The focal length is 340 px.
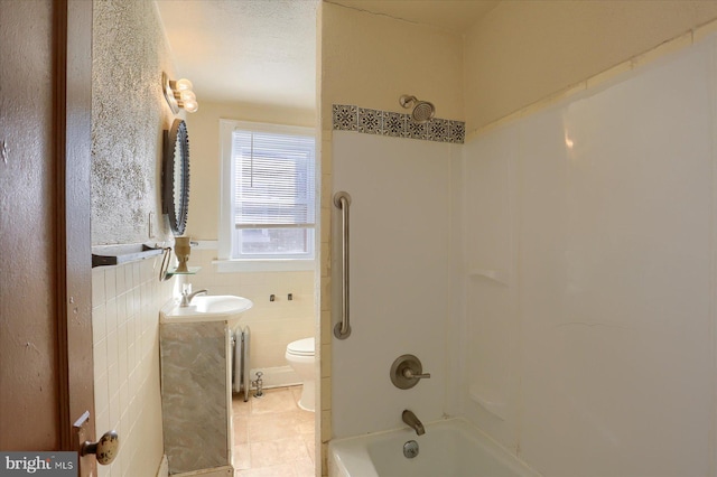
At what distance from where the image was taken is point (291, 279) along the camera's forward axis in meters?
3.15

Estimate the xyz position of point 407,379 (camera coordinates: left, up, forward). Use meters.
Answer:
(-0.23, -0.66, 1.59)

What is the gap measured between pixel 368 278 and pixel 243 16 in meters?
1.49

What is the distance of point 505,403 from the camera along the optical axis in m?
1.42

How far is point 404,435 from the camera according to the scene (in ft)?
5.10

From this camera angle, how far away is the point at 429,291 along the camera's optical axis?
164cm

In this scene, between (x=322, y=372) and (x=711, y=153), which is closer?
(x=711, y=153)

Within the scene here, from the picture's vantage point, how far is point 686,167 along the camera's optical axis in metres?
0.87

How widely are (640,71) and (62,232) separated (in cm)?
144

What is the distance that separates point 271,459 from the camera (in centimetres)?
210

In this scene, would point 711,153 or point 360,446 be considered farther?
point 360,446

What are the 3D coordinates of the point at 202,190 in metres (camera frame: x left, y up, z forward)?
(1.35, 0.41, 2.95)

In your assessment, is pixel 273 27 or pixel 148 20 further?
pixel 273 27

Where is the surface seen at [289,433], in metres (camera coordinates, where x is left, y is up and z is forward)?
(0.48, -1.37, 2.38)

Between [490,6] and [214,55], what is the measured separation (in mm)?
1640

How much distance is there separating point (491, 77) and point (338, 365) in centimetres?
145

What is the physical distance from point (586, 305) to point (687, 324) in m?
0.27

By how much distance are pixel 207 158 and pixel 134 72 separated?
5.35 feet

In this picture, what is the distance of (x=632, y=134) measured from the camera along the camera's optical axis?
99cm

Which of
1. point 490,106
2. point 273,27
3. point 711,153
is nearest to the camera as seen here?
point 711,153

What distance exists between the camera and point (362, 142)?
1519 millimetres

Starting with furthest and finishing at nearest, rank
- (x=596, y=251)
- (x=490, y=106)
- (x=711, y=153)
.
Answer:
(x=490, y=106)
(x=596, y=251)
(x=711, y=153)

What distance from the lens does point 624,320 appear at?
1006mm
